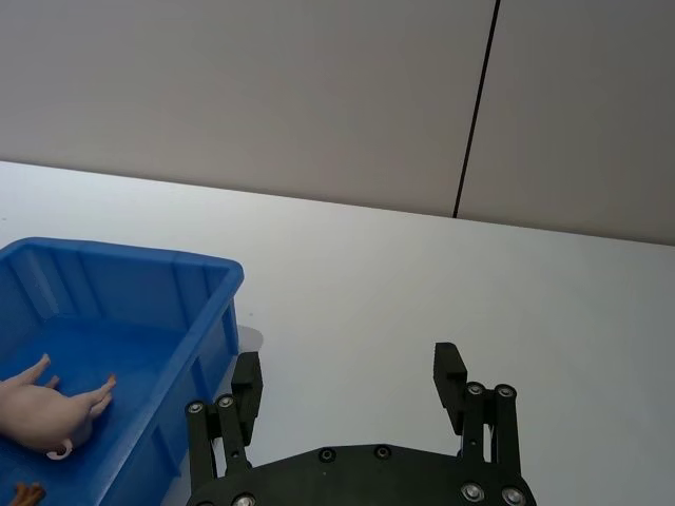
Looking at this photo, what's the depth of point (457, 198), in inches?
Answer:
19.5 inches.
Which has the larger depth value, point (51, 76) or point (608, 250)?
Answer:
Point (51, 76).
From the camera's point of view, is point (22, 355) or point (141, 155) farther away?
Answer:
Point (141, 155).
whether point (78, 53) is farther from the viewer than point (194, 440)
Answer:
Yes.
